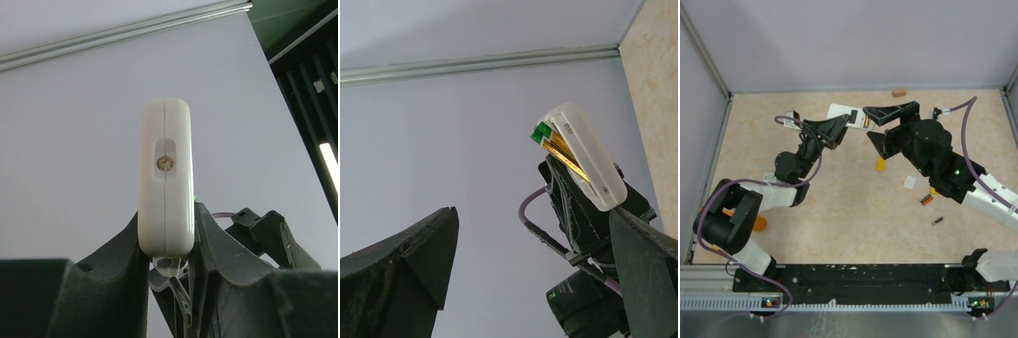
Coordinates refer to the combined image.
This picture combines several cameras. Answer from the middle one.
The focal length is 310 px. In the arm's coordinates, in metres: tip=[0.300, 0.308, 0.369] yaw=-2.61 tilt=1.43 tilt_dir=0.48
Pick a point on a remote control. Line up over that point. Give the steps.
Remote control: at (586, 165)
Going straight down, the gripper lands at: (592, 206)
Error right in the picture ≈ -0.002 m
Error up in the picture ≈ 0.028 m
Picture right, in the arm's axes = (cos(yaw), sin(yaw)) = (cos(-2.61), sin(-2.61)) = (-0.862, -0.507)
Picture up, in the arm's axes = (-sin(yaw), cos(yaw)) = (0.507, -0.862)
Move = error right × picture right + error up × picture up = -0.002 × (-0.862, -0.507) + 0.028 × (0.507, -0.862) = (0.016, -0.023) m
Target = tip + move = (0.300, 0.308) + (0.016, -0.023) = (0.316, 0.285) m
Distance to move = √(0.016² + (-0.023)²) = 0.028 m
Already lined up (within 0.02 m)? 0.028 ≥ 0.02, so no
